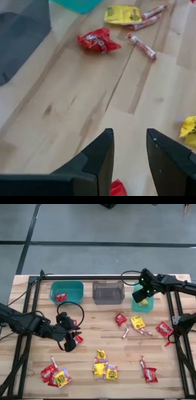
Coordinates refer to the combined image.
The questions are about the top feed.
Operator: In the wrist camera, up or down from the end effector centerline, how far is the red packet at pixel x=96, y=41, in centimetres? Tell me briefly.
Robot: Offset is 4.8 centimetres up.
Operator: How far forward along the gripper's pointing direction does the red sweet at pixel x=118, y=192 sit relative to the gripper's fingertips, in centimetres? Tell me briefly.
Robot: About 7.6 centimetres.
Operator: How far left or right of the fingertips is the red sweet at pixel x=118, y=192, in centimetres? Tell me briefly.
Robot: Roughly 0.6 centimetres left.
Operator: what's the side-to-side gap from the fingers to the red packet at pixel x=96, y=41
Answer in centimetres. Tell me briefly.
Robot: 4.3 centimetres left.
